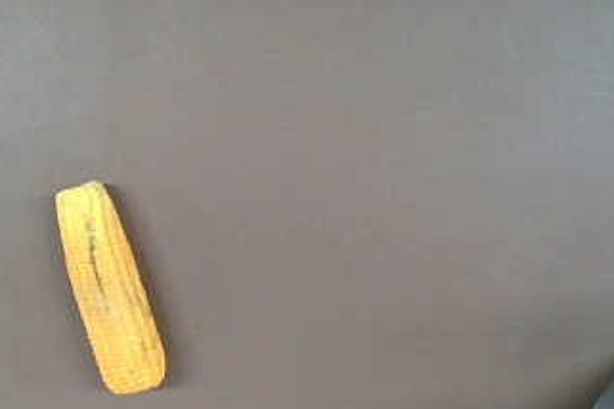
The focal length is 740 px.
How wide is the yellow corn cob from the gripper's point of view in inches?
1.8 in

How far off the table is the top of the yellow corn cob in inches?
1.9 in

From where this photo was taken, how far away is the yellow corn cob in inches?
20.3 in

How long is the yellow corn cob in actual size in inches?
5.9 in

